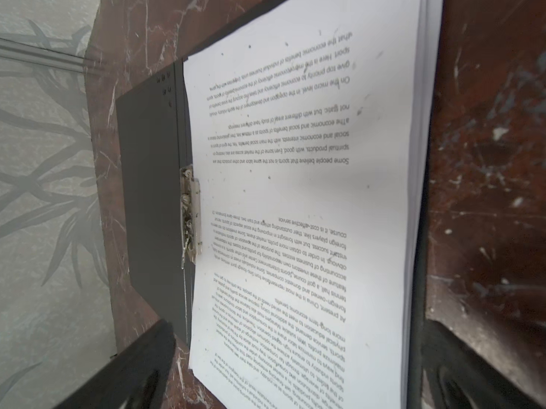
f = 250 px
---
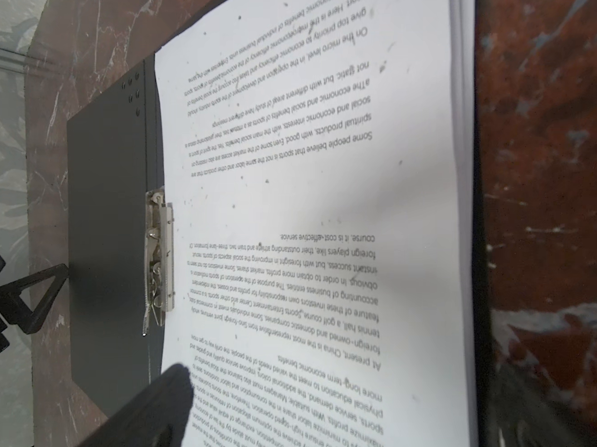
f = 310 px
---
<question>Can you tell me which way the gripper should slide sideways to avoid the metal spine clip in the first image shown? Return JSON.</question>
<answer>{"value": "right"}</answer>
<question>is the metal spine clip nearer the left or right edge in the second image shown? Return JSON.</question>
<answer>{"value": "left"}</answer>
